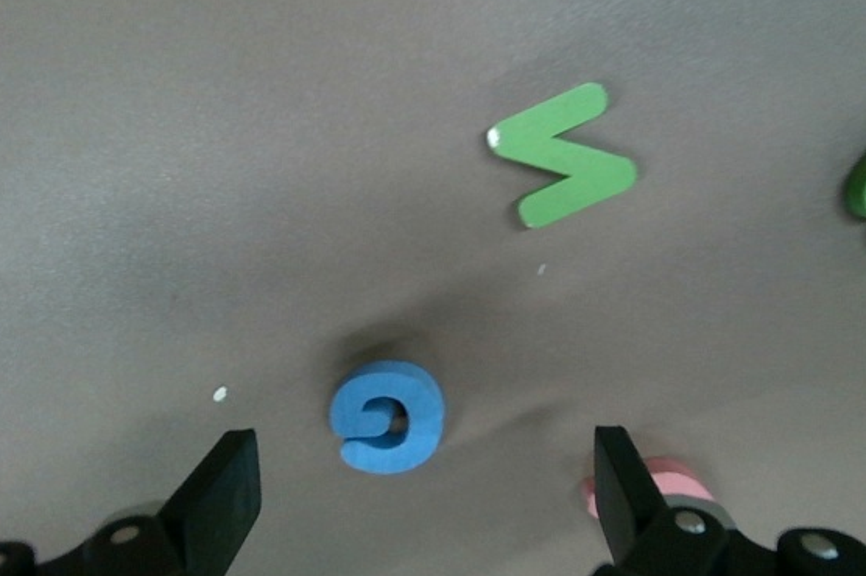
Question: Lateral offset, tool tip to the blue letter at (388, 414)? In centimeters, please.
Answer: My estimate is 1.1 centimeters to the left.

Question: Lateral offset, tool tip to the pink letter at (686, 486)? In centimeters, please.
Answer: My estimate is 7.3 centimeters to the right.

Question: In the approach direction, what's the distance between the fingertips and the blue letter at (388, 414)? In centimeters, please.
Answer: Approx. 0.6 centimeters.

